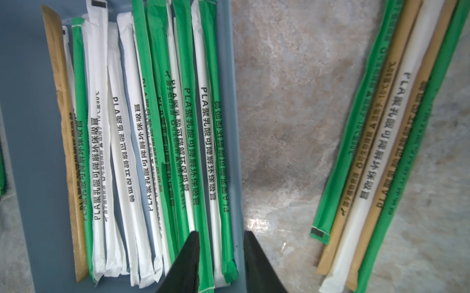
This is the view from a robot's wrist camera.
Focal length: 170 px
### Does pointing the jaws straight at the blue-grey storage box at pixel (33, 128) require an upward or a downward shift in the gripper camera image?
To face the blue-grey storage box head-on, the arm should shift in its camera frame up.

### The blue-grey storage box is on the left or the right of the end effector?
To line up with the blue-grey storage box, the gripper must shift left.

### Advance the TCP 11 cm along its approach direction: would it remain short of the blue-grey storage box?
no

